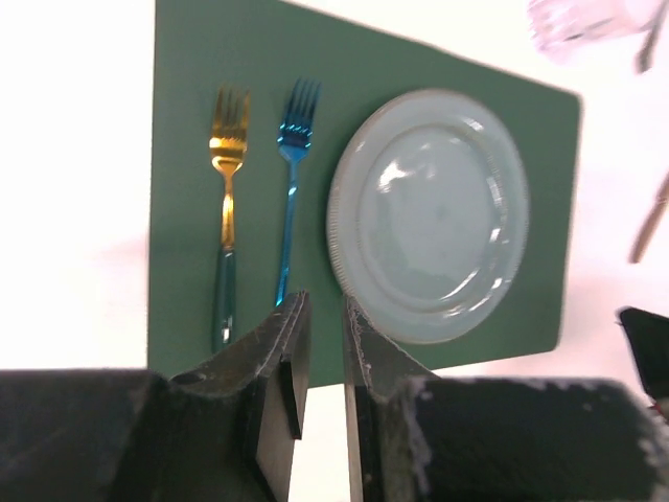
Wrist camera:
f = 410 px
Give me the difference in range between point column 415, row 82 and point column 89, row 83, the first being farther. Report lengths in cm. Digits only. 10.8
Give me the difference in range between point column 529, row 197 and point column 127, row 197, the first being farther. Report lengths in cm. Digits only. 17.5
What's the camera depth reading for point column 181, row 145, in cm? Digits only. 27.2
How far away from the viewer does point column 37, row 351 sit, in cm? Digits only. 24.7
